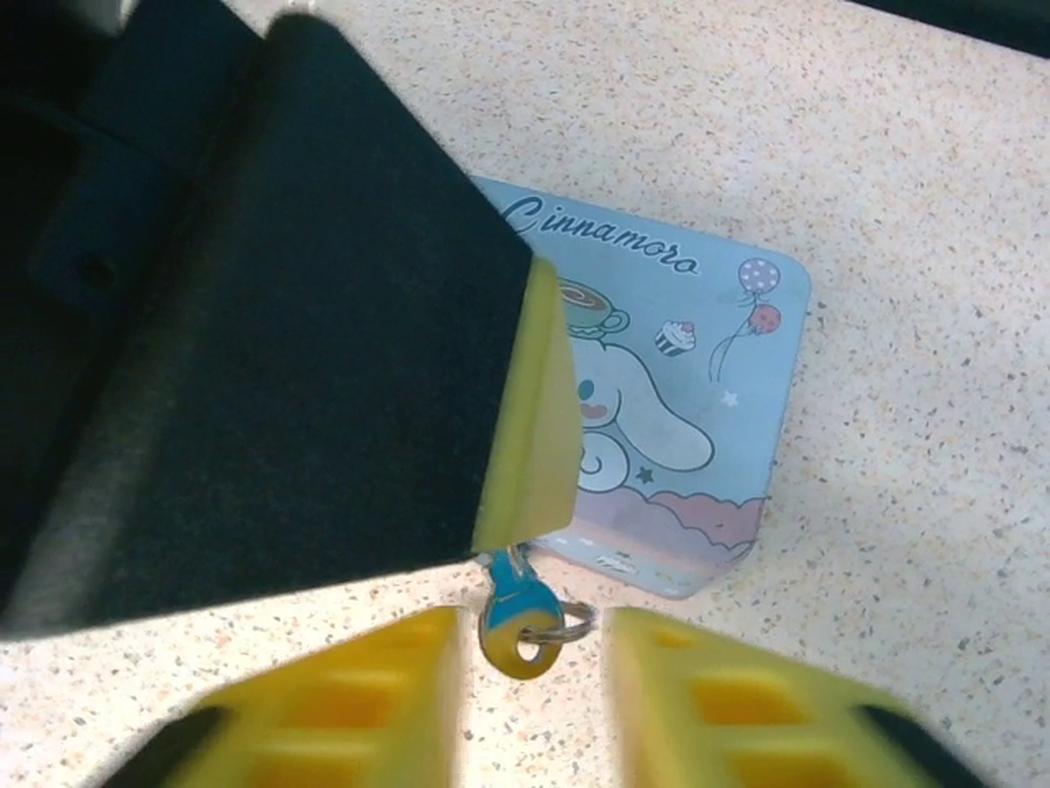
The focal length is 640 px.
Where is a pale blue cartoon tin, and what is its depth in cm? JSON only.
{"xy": [686, 319], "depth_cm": 23.8}
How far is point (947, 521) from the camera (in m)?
0.276
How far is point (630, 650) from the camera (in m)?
0.077
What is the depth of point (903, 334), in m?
0.319
